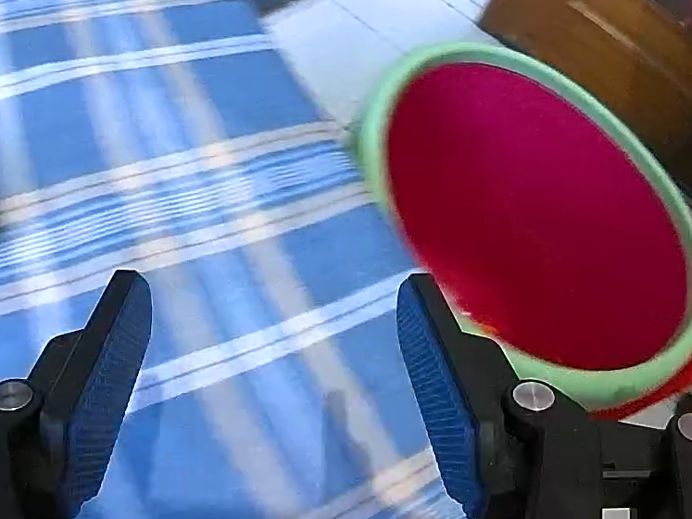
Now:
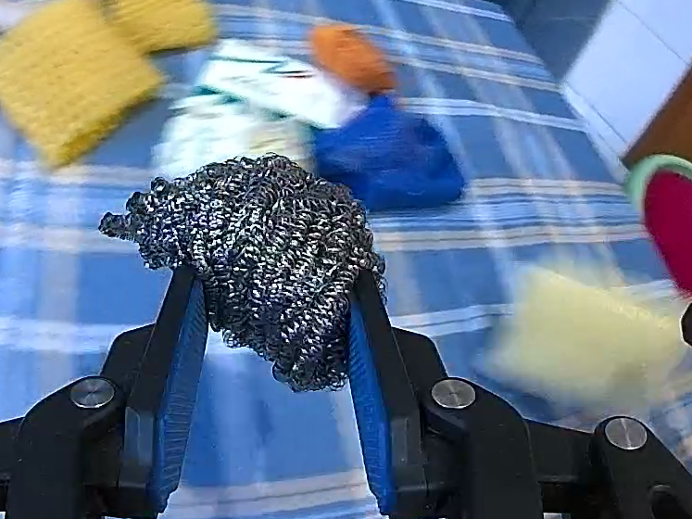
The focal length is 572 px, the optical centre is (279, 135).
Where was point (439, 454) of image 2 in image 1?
on the gripper
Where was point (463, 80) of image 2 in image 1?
[64, 30]
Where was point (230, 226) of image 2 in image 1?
out of view
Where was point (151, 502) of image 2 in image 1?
on the gripper
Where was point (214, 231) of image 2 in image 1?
out of view
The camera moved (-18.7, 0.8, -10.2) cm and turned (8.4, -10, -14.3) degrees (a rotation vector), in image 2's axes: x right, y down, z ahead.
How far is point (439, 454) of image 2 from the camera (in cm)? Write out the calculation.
Same point in image 1: it moves with the camera, so can't triangulate
Estimated depth ~ 6.8 cm
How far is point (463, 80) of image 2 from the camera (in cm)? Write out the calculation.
Same point in image 1: (64, 30)
Lens distortion: too large to triangulate
Estimated depth ~ 40.3 cm
